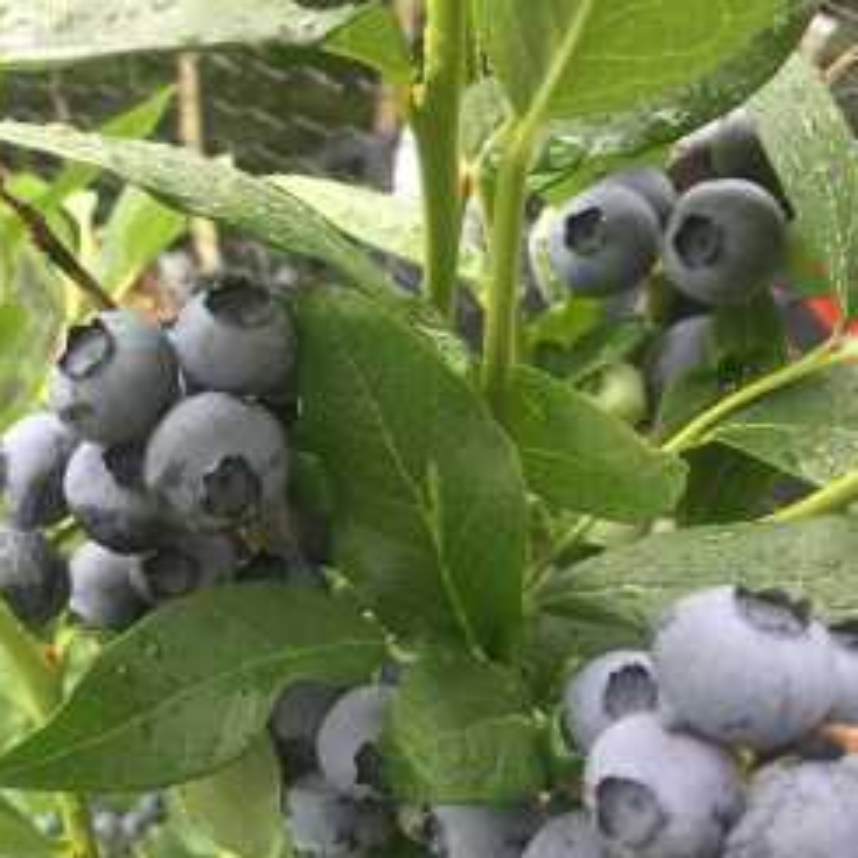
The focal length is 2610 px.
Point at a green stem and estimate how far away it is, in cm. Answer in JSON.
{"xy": [509, 257], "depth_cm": 25.6}
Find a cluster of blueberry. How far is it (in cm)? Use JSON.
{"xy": [705, 828], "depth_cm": 22.2}
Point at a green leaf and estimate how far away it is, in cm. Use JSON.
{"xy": [772, 558], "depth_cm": 26.1}
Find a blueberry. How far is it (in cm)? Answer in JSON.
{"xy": [821, 852], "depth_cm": 21.4}
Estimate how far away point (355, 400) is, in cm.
25.1
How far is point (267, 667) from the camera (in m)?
0.255
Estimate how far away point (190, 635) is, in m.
0.254
